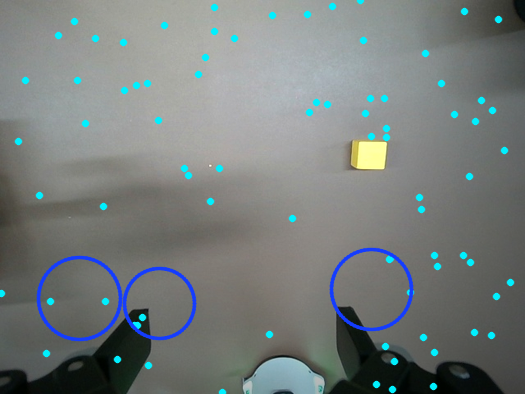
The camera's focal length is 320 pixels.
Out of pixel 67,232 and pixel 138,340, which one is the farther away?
The farther one is pixel 67,232.
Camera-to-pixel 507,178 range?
It's roughly 610 mm from the lens.
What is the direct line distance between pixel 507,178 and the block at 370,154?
That's roughly 291 mm.
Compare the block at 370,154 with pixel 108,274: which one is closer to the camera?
I'd say the block at 370,154.
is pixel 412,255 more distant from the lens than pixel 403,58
yes
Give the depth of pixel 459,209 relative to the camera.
The depth is 627 mm.
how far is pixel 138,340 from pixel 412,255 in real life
Roughly 630 mm in a straight line.
